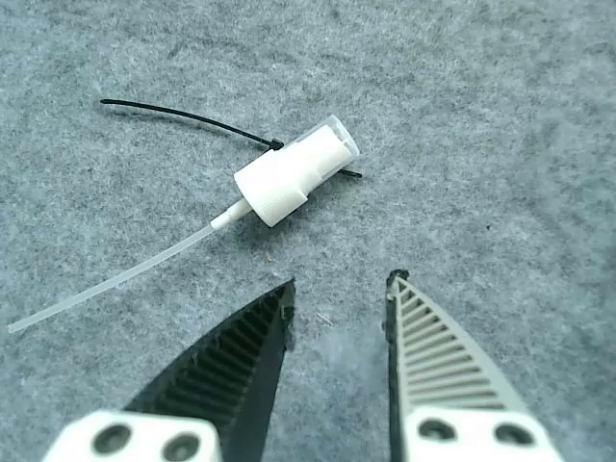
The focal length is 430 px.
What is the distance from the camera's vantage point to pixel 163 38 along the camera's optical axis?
7.16 inches

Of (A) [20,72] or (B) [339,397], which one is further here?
(A) [20,72]

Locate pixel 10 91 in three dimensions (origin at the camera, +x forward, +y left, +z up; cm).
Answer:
(18.9, 13.0, 6.0)

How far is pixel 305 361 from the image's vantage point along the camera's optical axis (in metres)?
0.154

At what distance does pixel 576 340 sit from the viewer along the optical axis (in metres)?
0.143

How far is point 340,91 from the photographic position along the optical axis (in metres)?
0.167

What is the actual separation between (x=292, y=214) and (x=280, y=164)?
0.023 meters

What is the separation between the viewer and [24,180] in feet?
0.596

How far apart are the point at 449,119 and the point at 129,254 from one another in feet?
0.432

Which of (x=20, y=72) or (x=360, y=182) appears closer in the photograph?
(x=360, y=182)

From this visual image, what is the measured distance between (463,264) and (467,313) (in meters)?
0.017

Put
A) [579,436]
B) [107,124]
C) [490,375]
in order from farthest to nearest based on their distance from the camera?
[107,124]
[579,436]
[490,375]

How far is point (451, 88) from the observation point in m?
0.161

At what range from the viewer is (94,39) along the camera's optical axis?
7.35 inches

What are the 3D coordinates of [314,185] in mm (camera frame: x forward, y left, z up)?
(150, -2, 16)

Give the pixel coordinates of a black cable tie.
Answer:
[184,115]

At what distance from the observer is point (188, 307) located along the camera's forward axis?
163mm

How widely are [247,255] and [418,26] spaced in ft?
0.356
